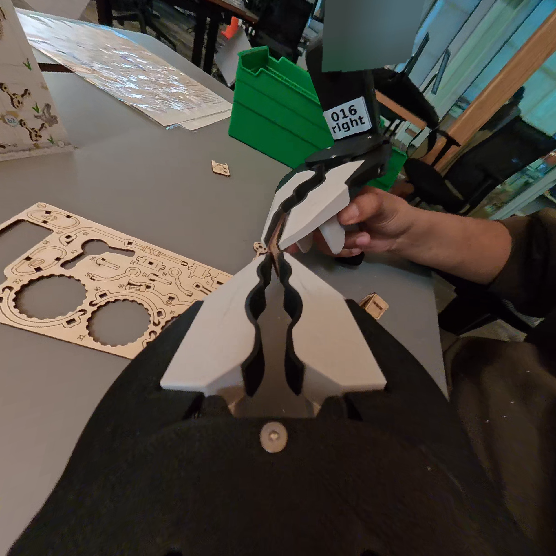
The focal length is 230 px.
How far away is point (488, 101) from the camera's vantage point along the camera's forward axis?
191.2cm

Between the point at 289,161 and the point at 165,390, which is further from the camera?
the point at 289,161

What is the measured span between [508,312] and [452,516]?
42.5cm

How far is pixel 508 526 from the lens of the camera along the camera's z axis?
0.138 ft

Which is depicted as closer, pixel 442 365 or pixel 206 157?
pixel 442 365

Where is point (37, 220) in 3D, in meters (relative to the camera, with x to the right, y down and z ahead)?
(-0.172, -0.041, 0.168)

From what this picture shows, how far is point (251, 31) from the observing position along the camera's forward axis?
8.823 ft

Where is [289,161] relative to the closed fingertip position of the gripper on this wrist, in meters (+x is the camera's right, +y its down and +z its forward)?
(0.019, -0.184, 0.244)

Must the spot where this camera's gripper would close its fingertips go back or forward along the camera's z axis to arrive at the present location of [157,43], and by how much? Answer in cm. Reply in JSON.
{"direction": "forward", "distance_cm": 35.7}

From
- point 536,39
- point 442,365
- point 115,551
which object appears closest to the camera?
point 115,551

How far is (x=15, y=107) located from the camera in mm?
183

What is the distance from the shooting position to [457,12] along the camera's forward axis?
4259 millimetres

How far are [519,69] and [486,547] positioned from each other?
295.3 cm

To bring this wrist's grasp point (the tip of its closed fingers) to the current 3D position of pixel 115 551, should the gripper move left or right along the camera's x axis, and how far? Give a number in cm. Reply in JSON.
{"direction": "left", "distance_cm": 2.6}

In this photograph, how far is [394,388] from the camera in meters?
0.064

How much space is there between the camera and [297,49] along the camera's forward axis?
8.311 ft

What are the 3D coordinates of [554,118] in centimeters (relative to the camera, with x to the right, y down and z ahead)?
(447.8, -258.5, 378.3)

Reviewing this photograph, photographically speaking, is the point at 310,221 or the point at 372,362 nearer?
the point at 372,362

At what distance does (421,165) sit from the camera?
6.575ft

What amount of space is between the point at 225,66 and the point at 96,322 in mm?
3313

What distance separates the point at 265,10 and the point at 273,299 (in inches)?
132.39

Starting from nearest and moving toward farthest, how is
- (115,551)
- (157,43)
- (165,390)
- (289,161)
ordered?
1. (115,551)
2. (165,390)
3. (289,161)
4. (157,43)

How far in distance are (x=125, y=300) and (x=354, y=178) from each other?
0.181 m

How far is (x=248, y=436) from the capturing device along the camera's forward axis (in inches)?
1.98

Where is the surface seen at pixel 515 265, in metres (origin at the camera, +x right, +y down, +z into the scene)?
(0.303, -0.016, 0.299)

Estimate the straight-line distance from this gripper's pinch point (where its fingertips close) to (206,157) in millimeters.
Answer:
240

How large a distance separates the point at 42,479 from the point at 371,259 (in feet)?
1.145
